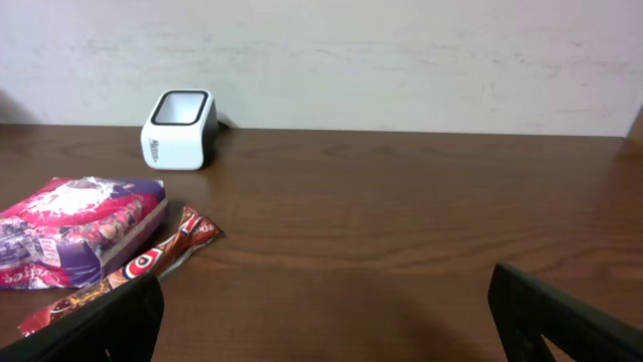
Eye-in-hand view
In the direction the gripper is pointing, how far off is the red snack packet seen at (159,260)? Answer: 0.164 metres
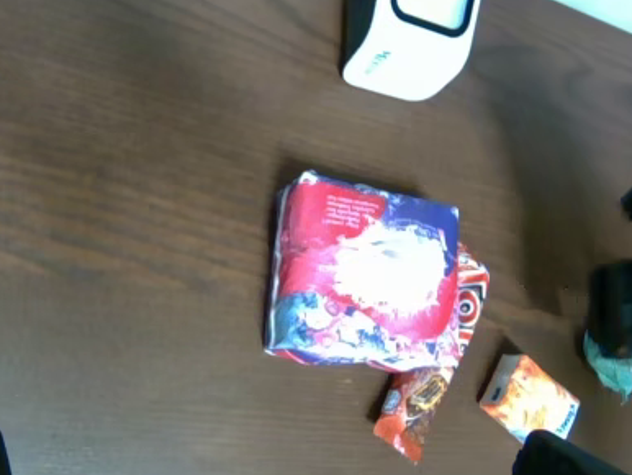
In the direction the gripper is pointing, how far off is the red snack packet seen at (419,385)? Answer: 0.241 metres
